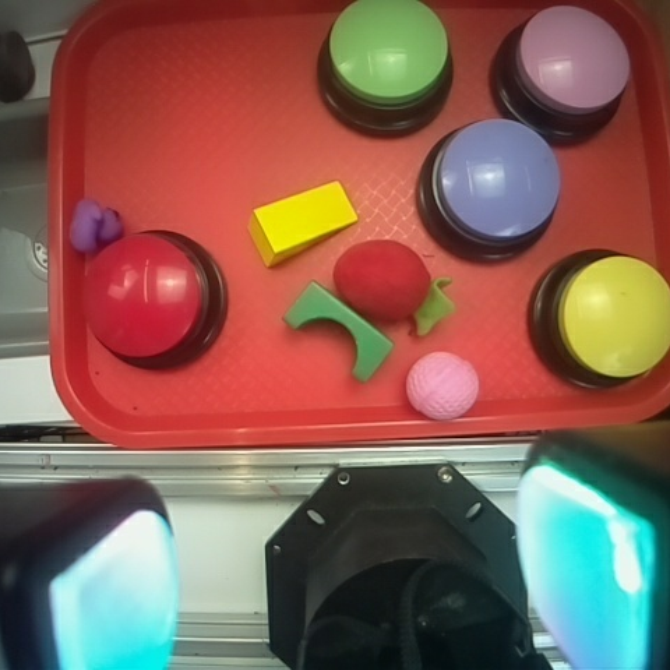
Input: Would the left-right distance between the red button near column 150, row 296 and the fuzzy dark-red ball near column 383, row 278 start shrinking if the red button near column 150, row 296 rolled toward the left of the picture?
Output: No
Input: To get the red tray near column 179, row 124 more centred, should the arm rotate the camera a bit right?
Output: No
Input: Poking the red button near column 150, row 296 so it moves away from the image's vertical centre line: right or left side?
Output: Right
